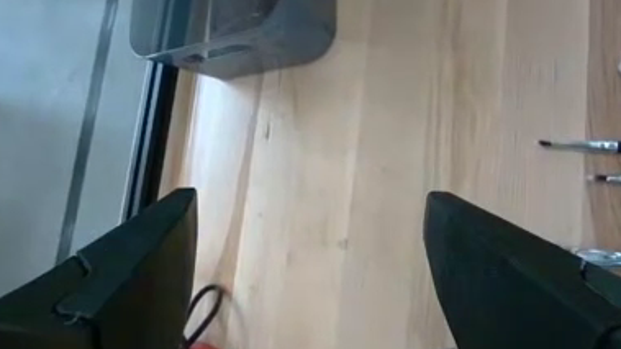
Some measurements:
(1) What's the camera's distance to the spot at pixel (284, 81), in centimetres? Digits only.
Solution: 40.7
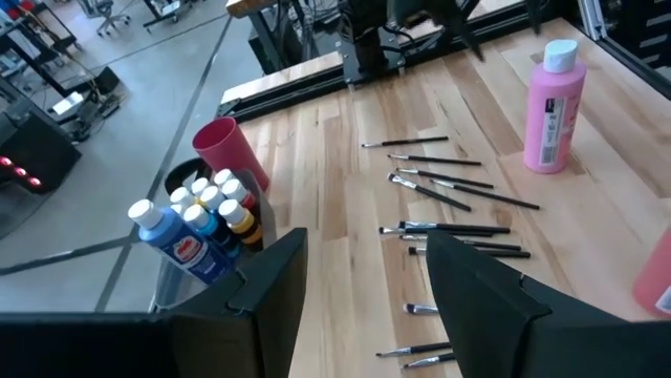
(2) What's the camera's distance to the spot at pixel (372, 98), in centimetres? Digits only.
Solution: 67.3
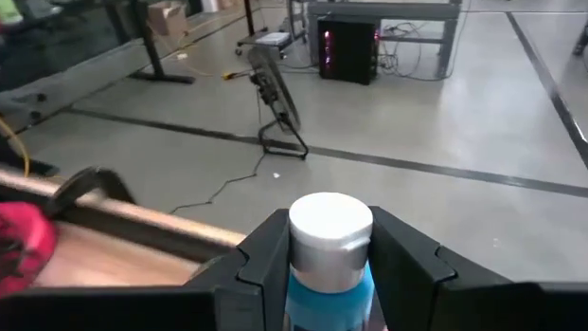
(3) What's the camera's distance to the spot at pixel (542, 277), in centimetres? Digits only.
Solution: 111.0
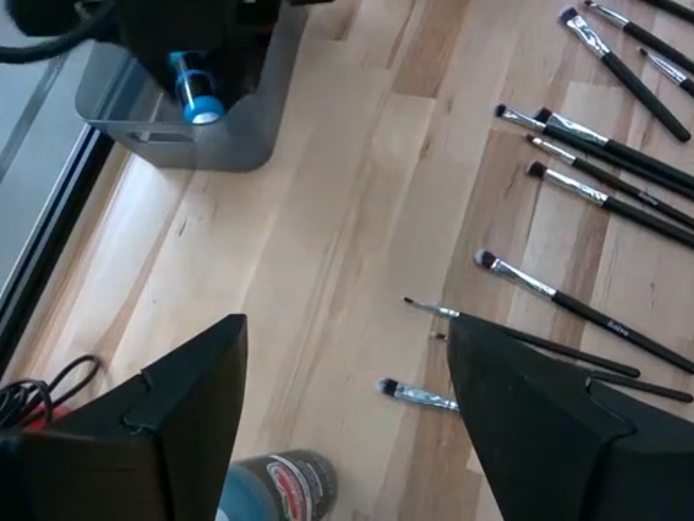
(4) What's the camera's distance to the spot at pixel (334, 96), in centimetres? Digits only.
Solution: 39.1
